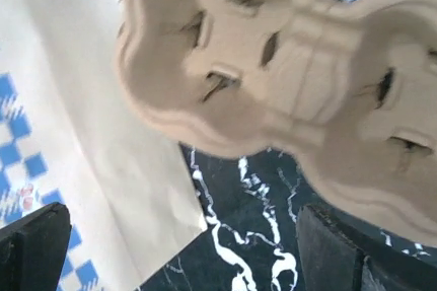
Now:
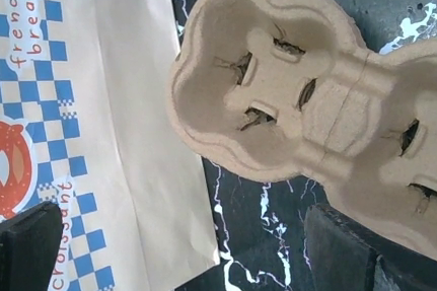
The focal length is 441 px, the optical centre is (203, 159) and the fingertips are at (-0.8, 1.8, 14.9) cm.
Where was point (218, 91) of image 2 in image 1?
[173, 59]
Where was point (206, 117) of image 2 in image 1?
[164, 90]
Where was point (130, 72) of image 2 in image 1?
[75, 48]
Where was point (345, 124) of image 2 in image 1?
[312, 89]
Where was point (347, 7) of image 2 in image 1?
out of view
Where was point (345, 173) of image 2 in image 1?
[318, 140]
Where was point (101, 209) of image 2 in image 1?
[70, 204]
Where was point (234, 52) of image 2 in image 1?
[183, 13]
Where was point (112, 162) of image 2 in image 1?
[72, 153]
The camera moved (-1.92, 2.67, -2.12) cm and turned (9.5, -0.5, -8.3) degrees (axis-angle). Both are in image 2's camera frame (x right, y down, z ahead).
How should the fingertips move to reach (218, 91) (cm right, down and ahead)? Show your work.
Match in image 1: (173, 59)
Lens distortion: small
With the camera's turn undone = (173, 59) rotated by (-9.5, 0.5, 8.3) degrees = (187, 131)
Disparity in y = 131 - 91 = 40 px
Pixels from centre = 131 - 159 = -28 px
Depth = (focal length * move down - pixels from centre * move ahead) / disparity = (441 * 2.67 - (-28) * (-2.12)) / 40 = (1177.47 - 59.36) / 40 = 1118.11 / 40 = 28.0 cm
Right of the camera = (x - centre x) * depth / focal length = (218 - 203) * 28.0 / 441 = 1.0 cm
Down from the camera = (y - centre y) * depth / focal length = (91 - 159) * 28.0 / 441 = -4.3 cm
Offset = (right, down, depth) - fingertips = (1.0, -4.3, 28.0) - (-0.8, 1.8, 14.9) = (1.8, -6.1, 13.1) cm
Between the fingers? no
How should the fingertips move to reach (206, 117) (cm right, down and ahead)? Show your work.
Match in image 1: (164, 90)
Lens distortion: small
With the camera's turn undone = (164, 90) rotated by (-9.5, 0.5, 8.3) degrees = (173, 159)
Disparity in y = 159 - 117 = 42 px
Pixels from centre = 159 - 159 = 0 px
Depth = (focal length * move down - pixels from centre * move ahead) / disparity = (441 * 2.67 - 0 * (-2.12)) / 42 = (1177.47 - 0) / 42 = 1177.47 / 42 = 28.0 cm
Right of the camera = (x - centre x) * depth / focal length = (206 - 203) * 28.0 / 441 = 0.2 cm
Down from the camera = (y - centre y) * depth / focal length = (117 - 159) * 28.0 / 441 = -2.7 cm
Offset = (right, down, depth) - fingertips = (0.2, -2.7, 28.0) - (-0.8, 1.8, 14.9) = (1.0, -4.5, 13.1) cm
Between the fingers? no
